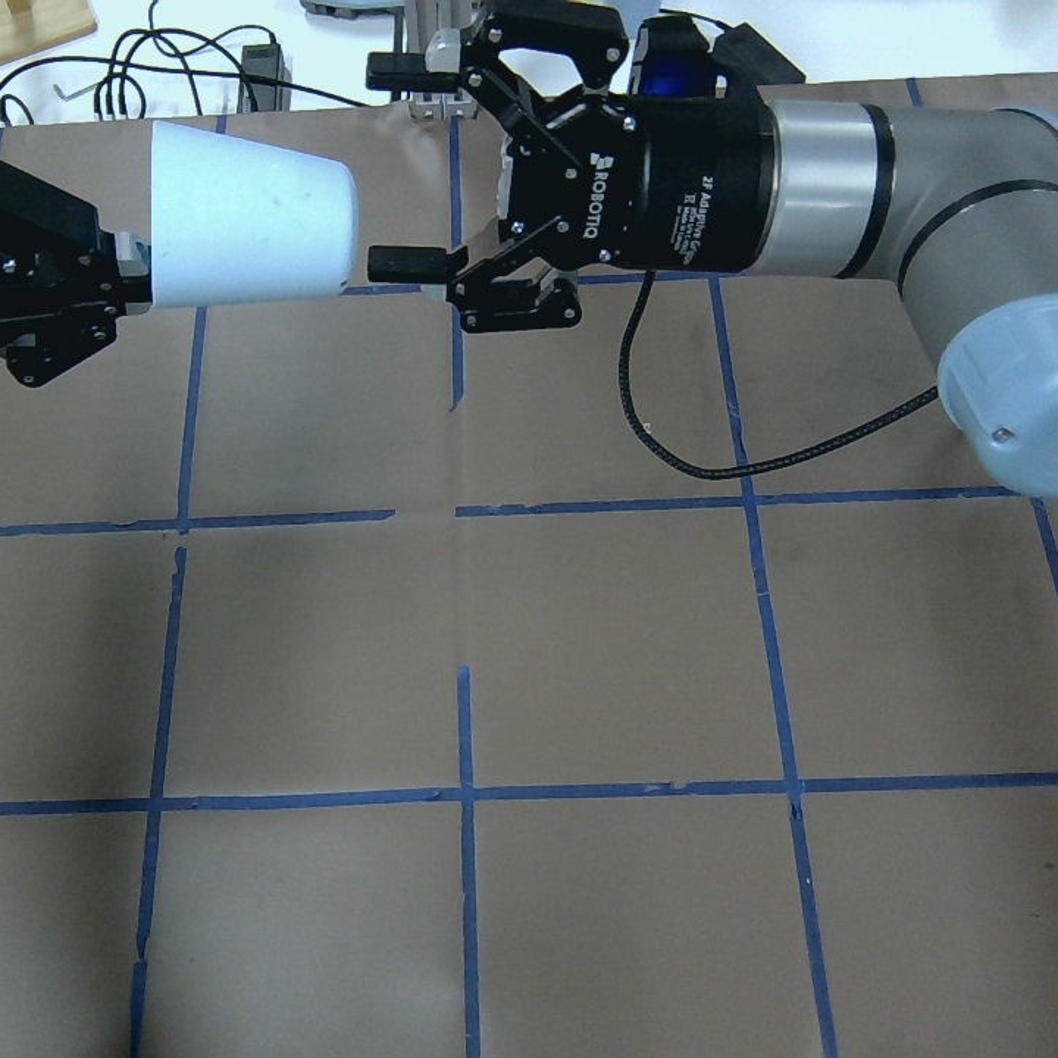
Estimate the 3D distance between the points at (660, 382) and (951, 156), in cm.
49.4
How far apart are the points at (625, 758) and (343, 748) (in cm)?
21.9
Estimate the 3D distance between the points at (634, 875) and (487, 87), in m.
0.562
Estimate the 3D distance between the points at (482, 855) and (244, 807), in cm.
18.7
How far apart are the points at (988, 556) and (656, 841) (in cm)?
36.4
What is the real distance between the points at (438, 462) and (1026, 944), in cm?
57.2
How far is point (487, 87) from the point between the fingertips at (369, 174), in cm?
6.9
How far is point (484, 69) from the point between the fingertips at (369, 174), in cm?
7.3
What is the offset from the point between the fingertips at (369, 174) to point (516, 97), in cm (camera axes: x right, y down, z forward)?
6.3, -1.8, -3.8
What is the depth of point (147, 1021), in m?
0.731
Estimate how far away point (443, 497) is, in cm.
89.3
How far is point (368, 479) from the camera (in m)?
0.902
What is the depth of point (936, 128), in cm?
43.7
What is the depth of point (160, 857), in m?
0.777
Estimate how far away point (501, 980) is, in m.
0.724
